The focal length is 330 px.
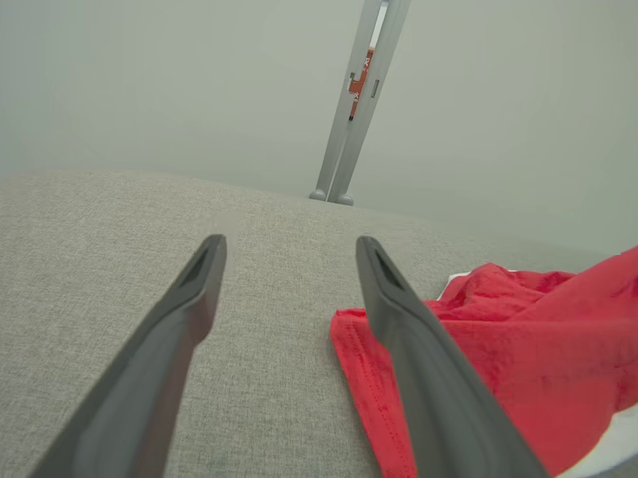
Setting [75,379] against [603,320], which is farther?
[603,320]

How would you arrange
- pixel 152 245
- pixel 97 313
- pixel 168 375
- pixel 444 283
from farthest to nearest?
pixel 444 283, pixel 152 245, pixel 97 313, pixel 168 375

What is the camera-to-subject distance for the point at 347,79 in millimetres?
652

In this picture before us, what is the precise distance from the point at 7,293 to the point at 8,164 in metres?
0.680

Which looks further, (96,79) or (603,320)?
(96,79)

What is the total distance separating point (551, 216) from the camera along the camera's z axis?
900mm

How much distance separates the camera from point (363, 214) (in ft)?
1.415

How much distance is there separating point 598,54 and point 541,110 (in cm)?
14.1

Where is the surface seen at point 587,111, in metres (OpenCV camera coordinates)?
(0.586, -0.281, 0.747)

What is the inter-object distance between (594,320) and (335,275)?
7.01 inches

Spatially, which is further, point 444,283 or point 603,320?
point 444,283

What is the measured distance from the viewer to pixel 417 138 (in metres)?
0.737

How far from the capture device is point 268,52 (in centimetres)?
60.2

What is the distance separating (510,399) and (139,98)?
0.730 meters

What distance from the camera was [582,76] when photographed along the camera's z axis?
704 mm

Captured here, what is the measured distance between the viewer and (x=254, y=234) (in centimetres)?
31.9

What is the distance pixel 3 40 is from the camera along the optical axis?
50.7 centimetres

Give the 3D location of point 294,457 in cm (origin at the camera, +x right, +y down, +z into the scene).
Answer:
(-1.3, 11.4, 17.0)

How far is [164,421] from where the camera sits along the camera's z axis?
0.061 meters

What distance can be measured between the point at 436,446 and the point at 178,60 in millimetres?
709

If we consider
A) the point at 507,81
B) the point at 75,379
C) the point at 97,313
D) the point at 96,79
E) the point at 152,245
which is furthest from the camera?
the point at 507,81

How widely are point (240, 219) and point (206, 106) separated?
16.47 inches

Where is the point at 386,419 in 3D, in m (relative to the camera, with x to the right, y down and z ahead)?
(0.037, 0.101, 0.188)
